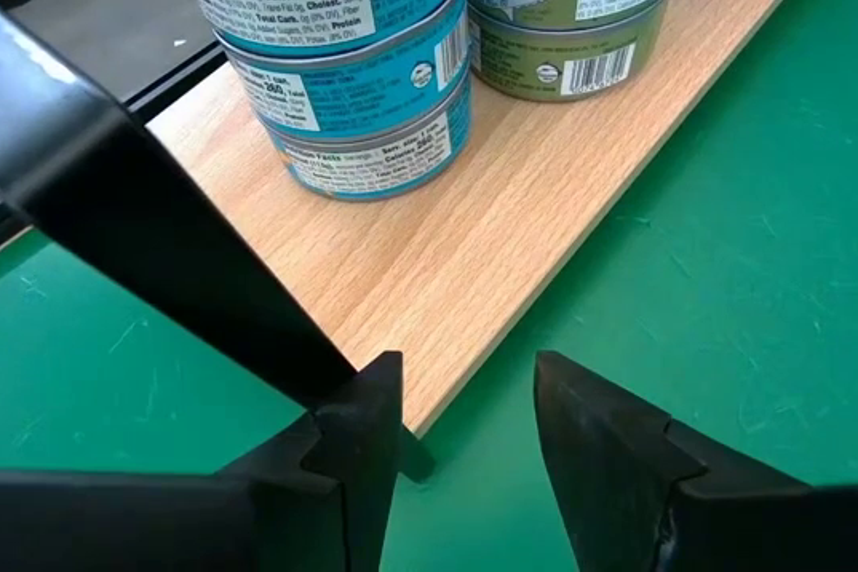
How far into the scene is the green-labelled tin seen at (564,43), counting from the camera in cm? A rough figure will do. roughly 19 cm
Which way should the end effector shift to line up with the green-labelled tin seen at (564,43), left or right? right
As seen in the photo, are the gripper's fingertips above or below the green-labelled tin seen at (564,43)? below
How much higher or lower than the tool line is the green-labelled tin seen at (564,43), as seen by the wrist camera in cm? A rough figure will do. up: 8 cm
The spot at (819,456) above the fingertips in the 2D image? no
